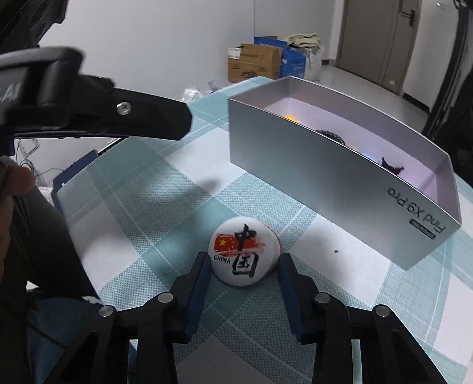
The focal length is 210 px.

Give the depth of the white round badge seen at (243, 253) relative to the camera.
113 millimeters.
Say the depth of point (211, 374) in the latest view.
77 millimeters.
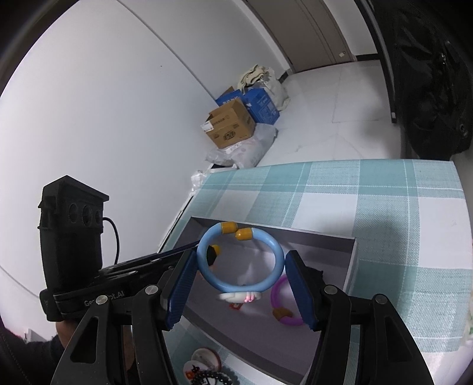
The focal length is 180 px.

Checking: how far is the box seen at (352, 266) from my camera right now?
87 millimeters.
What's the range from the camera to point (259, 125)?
1117 millimeters.
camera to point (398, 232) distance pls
122 millimeters.
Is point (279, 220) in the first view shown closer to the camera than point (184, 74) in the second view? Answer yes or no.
Yes.
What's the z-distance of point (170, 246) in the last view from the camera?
313 millimeters.
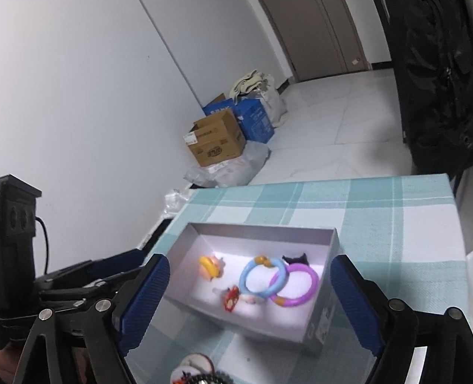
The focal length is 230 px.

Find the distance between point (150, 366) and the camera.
198 millimeters.
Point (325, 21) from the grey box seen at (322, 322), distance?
2444 millimeters.
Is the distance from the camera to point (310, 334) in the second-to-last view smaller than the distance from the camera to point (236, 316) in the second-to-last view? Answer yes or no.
Yes.
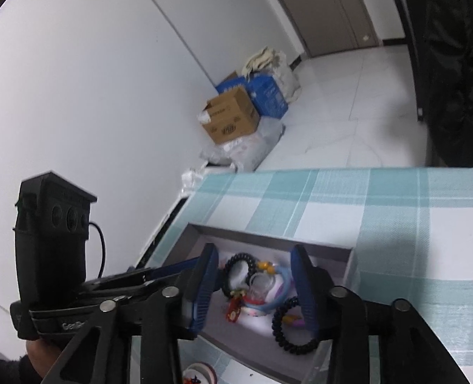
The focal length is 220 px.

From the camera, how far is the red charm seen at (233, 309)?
189 millimeters.
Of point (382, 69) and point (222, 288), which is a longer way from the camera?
Point (382, 69).
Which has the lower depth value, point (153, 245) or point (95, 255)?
Point (95, 255).
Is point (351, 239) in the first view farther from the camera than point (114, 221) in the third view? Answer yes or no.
No.
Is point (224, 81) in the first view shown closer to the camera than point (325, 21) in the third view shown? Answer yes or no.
Yes.
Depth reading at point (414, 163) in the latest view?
601 millimeters.
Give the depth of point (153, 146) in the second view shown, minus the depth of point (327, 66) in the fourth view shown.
-717 millimeters.
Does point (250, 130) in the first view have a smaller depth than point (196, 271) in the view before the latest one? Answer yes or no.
Yes.
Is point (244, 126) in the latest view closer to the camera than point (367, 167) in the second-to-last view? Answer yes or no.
No.
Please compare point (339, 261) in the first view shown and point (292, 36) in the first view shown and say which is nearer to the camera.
Point (339, 261) in the first view shown.
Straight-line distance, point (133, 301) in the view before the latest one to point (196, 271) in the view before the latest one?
221 millimeters.
